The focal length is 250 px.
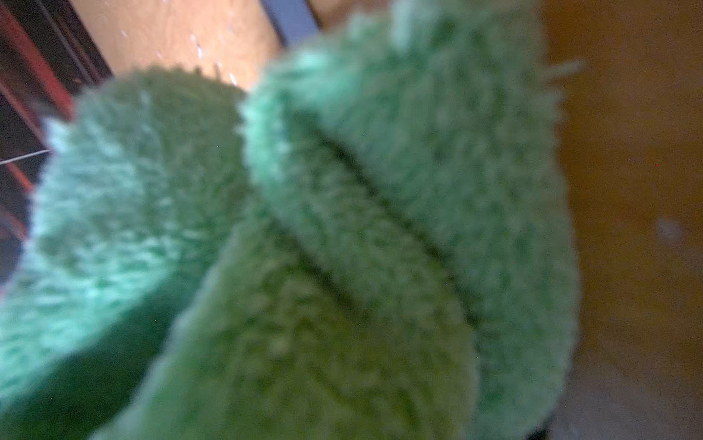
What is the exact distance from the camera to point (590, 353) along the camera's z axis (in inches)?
2.41

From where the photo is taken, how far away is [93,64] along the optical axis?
49.9cm

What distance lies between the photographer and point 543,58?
1.95 inches
